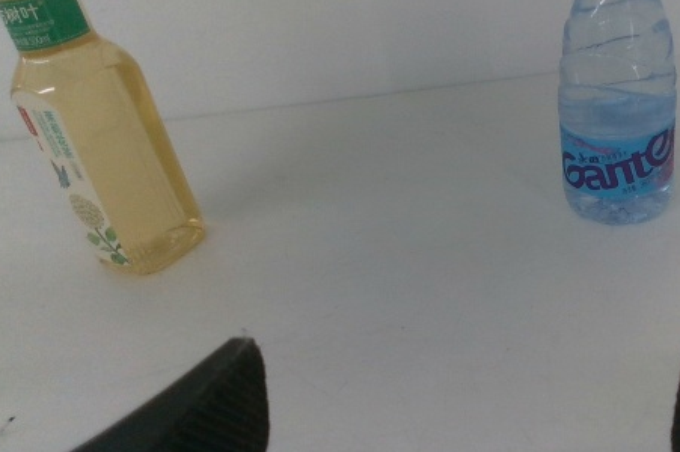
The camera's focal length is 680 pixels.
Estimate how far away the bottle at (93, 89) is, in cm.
37.0
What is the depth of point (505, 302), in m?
0.363
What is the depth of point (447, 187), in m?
0.474
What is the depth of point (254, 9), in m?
0.591
